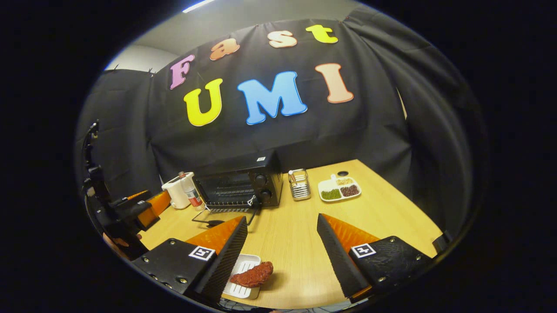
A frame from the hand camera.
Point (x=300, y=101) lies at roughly 68 centimeters from the camera.
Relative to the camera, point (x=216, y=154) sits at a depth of 80 centimeters.
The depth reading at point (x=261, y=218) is 43 centimeters.
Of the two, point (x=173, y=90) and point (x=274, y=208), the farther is point (x=173, y=90).
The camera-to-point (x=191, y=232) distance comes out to 37 centimeters.
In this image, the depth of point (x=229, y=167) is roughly 51 centimeters.
